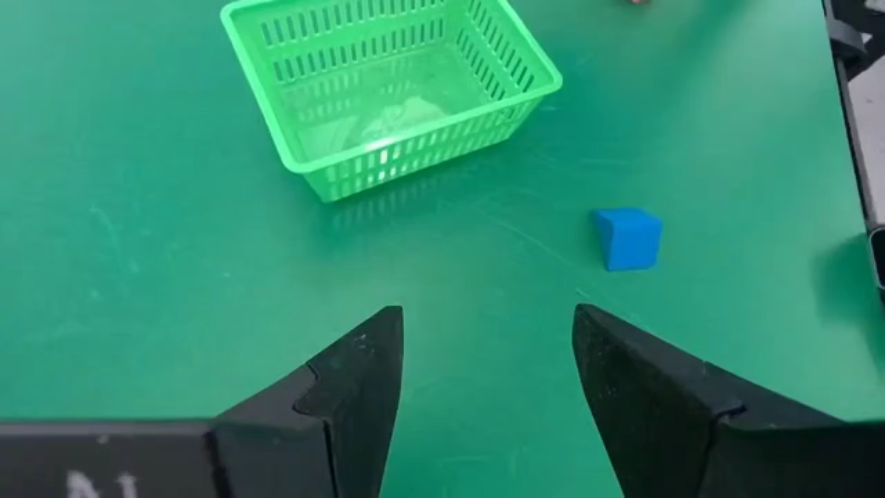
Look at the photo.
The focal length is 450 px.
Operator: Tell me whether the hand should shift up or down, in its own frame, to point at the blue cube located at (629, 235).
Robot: Down.
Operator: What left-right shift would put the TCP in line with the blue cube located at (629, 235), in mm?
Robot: 93 mm right.
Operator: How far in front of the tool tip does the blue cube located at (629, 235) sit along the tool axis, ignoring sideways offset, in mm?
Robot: 144 mm.
